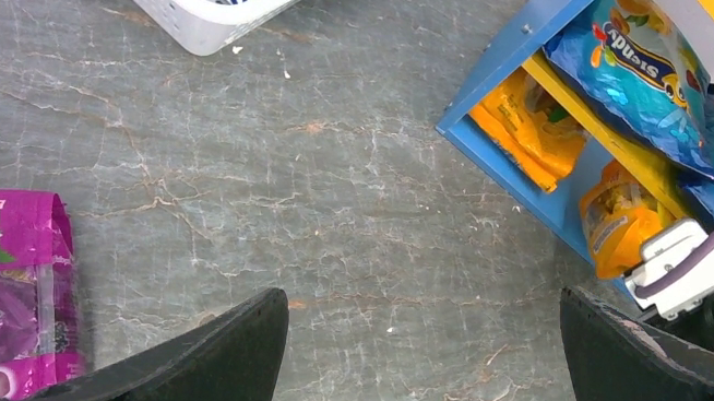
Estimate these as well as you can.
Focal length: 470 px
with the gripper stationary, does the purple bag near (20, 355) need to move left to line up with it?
No
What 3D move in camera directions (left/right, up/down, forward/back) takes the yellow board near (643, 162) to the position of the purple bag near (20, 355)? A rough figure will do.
Left 418 millimetres / down 133 millimetres / back 208 millimetres
